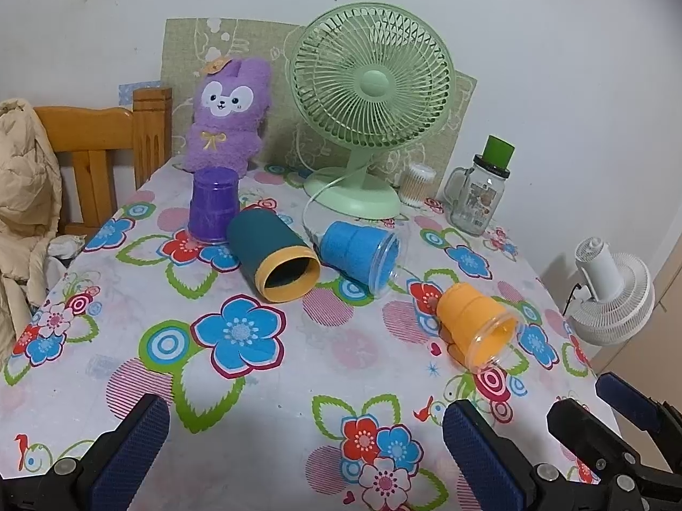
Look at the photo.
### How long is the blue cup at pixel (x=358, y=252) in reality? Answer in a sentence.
The real-world length of the blue cup at pixel (x=358, y=252) comes to approximately 8.8 cm.

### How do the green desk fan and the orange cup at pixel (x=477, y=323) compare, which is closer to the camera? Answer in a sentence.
Comparing the green desk fan and the orange cup at pixel (x=477, y=323), the smaller distance from the camera belongs to the orange cup.

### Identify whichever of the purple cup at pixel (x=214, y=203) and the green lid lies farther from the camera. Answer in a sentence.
Between the purple cup at pixel (x=214, y=203) and the green lid, the greater distance from the camera belongs to the green lid.

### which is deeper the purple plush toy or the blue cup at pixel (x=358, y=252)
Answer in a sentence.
Of the two, the purple plush toy and the blue cup at pixel (x=358, y=252), the farther is the purple plush toy.

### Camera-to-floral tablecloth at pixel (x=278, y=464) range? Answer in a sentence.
The floral tablecloth sits 21.0 cm from the camera.

